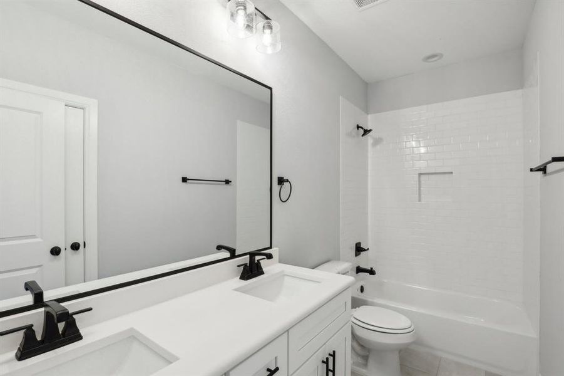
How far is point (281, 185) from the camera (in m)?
1.857
